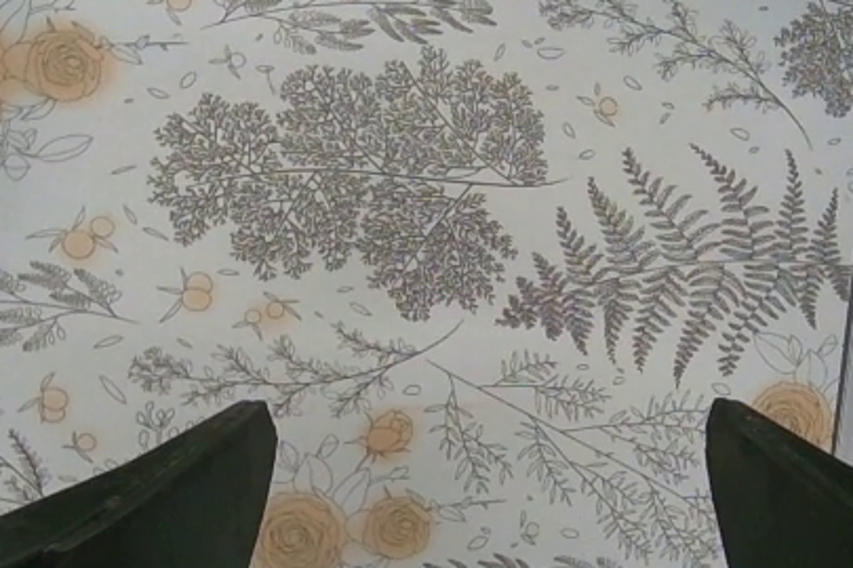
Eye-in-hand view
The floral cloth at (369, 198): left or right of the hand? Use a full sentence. In the photo, the floral cloth at (369, 198) is found to the left of the gripper.
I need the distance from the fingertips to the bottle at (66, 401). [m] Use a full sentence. I can't see the bottle here.
